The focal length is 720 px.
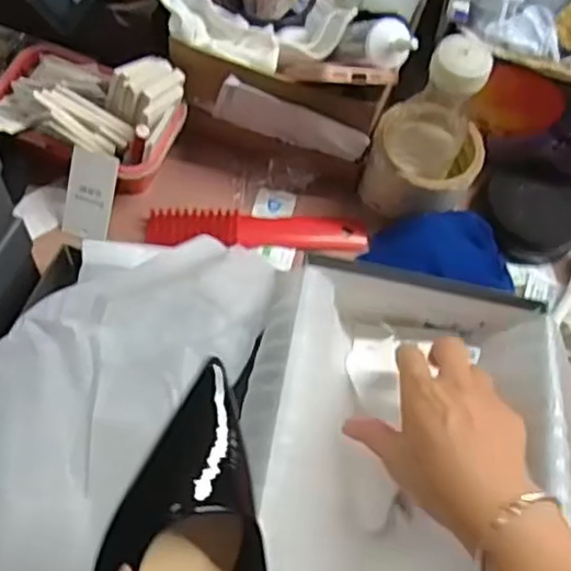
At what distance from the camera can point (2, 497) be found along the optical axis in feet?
1.544

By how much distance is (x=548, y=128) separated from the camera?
0.633 m

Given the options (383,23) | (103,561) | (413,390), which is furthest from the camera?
(383,23)

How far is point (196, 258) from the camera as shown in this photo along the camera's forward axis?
0.498 metres

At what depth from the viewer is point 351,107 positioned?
0.585 metres

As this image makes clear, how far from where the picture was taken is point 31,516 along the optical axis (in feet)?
1.565

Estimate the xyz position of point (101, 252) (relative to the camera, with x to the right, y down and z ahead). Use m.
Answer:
(-0.145, -0.026, 0.560)

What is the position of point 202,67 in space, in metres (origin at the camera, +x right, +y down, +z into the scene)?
(-0.071, -0.187, 0.606)

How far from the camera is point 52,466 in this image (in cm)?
48.3

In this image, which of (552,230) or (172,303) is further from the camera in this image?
(552,230)

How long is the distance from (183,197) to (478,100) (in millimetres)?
298

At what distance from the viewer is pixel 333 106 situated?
0.583 m

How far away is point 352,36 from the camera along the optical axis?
60.8cm

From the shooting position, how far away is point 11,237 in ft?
1.693

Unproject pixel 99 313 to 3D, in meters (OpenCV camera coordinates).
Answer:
(-0.127, 0.019, 0.489)

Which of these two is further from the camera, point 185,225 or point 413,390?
point 185,225

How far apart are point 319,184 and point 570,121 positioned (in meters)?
0.217

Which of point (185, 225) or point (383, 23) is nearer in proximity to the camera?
point (383, 23)

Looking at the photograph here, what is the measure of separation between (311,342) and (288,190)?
18.7 centimetres

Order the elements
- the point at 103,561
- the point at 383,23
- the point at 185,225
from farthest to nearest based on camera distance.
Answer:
the point at 185,225, the point at 383,23, the point at 103,561

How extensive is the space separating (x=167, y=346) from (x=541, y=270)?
0.342 m

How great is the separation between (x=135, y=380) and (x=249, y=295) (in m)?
0.101

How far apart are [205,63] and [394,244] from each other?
0.731 feet
